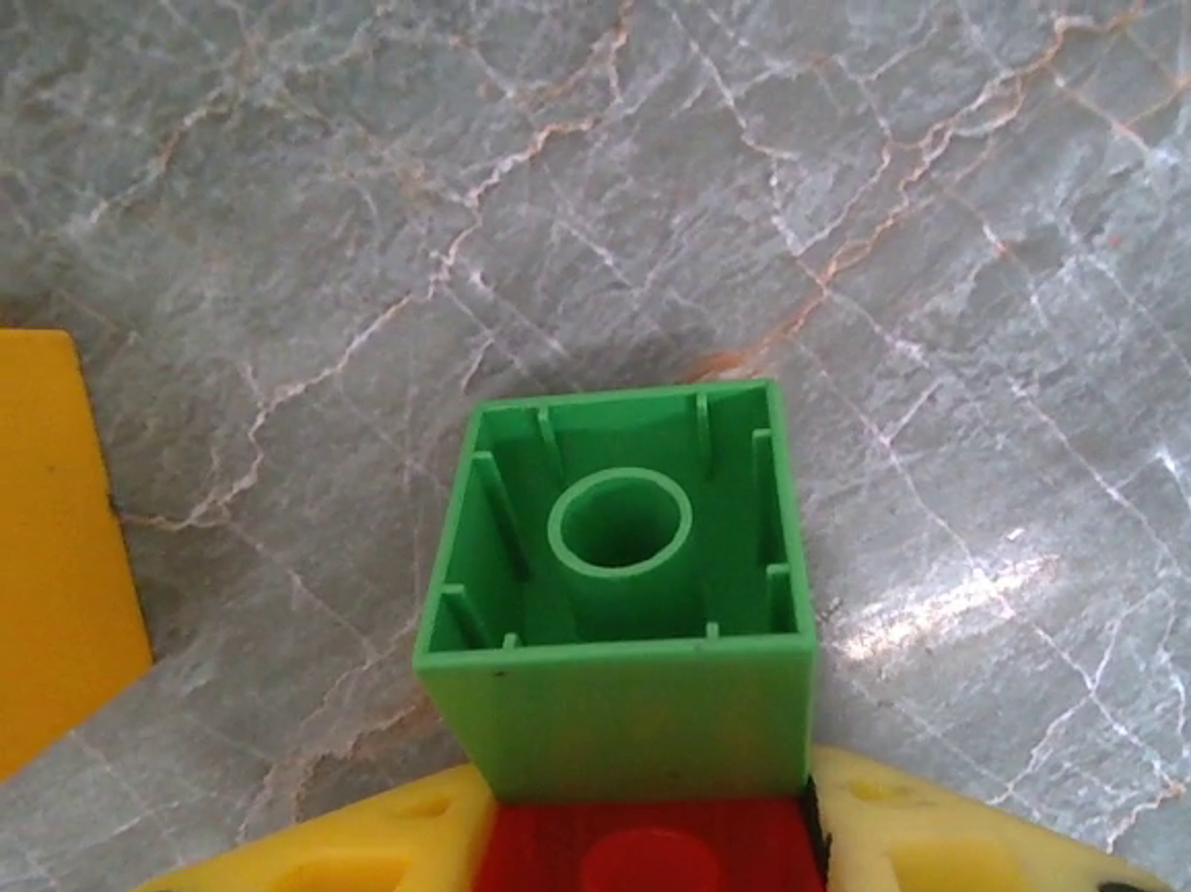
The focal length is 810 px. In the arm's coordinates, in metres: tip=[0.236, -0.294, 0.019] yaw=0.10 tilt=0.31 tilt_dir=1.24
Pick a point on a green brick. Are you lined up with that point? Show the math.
Green brick: at (621, 509)
Going straight down, the gripper lands at: (659, 796)
Offset right in the picture ≈ -0.003 m
Offset up in the picture ≈ 0.036 m
Picture right, in the arm's axes = (cos(yaw), sin(yaw)) = (cos(0.10), sin(0.10)) = (0.995, 0.100)
Picture up, in the arm's axes = (-sin(yaw), cos(yaw)) = (-0.100, 0.995)
Move = offset right * picture right + offset up * picture up = -0.003 * (0.995, 0.100) + 0.036 * (-0.100, 0.995) = (-0.007, 0.036) m
Goal = tip + move = (0.236, -0.294) + (-0.007, 0.036) = (0.229, -0.258) m
Length of the move = sqrt((-0.007)^2 + 0.036^2) = 0.037 m
Lined up (within 0.02 m)? 0.037 >= 0.02, so no
